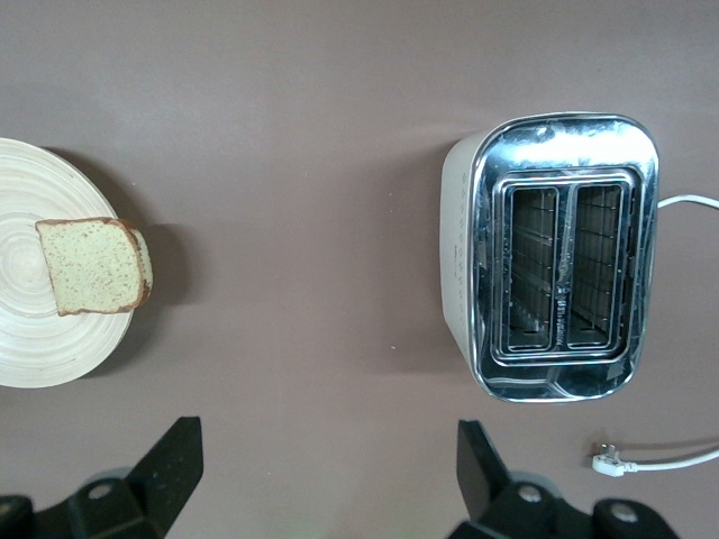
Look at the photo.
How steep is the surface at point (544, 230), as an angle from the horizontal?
83°.
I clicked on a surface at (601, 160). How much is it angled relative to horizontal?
2°.
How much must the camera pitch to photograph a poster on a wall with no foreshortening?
79°.
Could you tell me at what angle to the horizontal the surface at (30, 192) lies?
15°.
